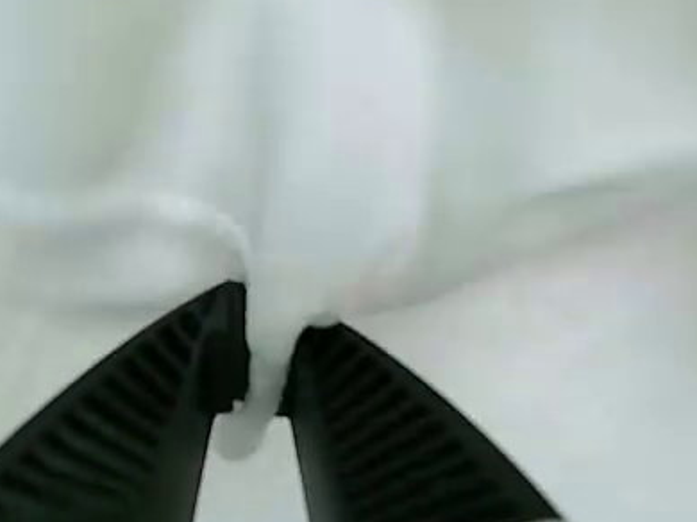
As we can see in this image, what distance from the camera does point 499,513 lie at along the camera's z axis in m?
0.089

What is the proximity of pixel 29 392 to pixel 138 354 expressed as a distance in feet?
0.199

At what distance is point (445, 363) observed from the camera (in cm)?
16.2

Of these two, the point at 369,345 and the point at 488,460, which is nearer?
the point at 488,460

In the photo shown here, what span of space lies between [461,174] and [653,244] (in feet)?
0.128

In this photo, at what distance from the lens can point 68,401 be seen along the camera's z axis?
102mm

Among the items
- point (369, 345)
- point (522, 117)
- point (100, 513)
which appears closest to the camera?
point (100, 513)

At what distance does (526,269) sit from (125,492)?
91 mm

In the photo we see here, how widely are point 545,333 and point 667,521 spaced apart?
5.7cm

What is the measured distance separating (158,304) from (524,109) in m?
0.078

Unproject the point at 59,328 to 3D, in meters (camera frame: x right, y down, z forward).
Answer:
(-0.056, 0.013, 0.156)

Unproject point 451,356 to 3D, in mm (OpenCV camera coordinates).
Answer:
(20, 19, 162)

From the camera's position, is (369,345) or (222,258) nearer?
(369,345)

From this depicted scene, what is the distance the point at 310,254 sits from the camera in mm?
145

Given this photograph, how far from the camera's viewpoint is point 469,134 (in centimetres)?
14.8

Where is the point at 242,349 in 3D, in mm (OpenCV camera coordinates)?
(-17, 14, 127)

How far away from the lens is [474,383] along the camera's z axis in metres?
0.165

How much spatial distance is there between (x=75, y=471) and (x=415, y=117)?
0.278 feet

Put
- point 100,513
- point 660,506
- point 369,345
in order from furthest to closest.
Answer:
point 660,506, point 369,345, point 100,513

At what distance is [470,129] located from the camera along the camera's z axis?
0.484ft

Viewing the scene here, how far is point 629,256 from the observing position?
6.15 inches

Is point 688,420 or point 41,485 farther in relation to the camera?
point 688,420

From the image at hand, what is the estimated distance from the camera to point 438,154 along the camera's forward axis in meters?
0.148
